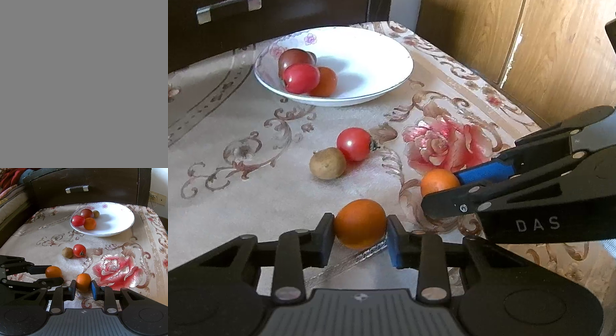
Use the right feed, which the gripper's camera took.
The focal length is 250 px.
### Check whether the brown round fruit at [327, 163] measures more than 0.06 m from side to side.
no

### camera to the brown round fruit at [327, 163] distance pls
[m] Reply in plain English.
Estimated at 0.187 m.

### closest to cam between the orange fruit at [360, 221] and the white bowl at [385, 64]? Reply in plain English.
The orange fruit, it seems.

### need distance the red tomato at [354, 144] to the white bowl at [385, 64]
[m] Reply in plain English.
The distance is about 0.152 m.

